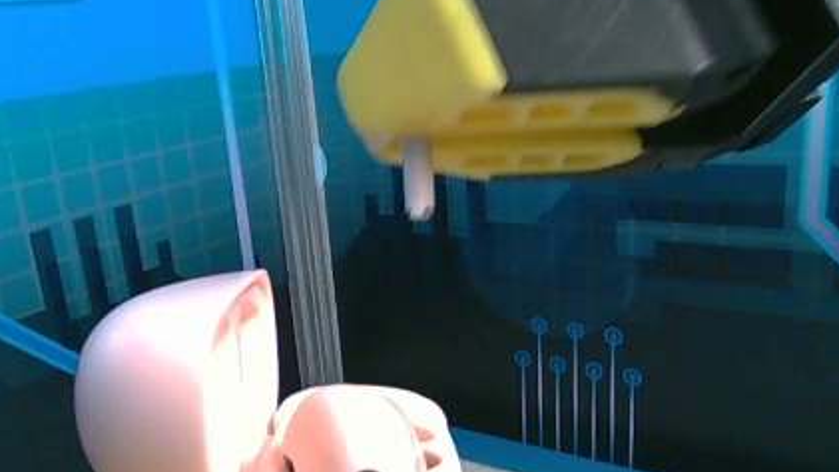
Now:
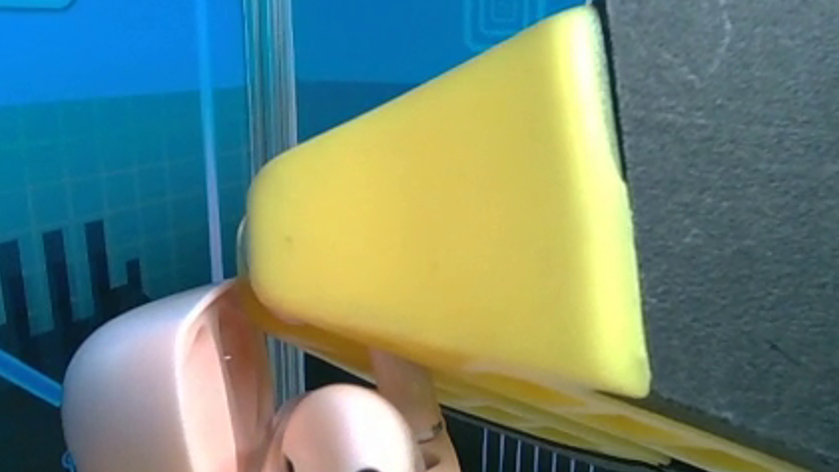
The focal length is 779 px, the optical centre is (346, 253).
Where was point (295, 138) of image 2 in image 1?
[314, 112]
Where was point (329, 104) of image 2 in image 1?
hidden
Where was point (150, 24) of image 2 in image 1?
[162, 9]
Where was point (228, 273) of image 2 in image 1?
[257, 256]
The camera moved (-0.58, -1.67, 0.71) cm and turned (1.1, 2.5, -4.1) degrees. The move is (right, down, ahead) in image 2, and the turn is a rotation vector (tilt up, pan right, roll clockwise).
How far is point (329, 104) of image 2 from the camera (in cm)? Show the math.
Same point in image 1: hidden, so can't triangulate
Depth by eye ≈ 81.5 cm
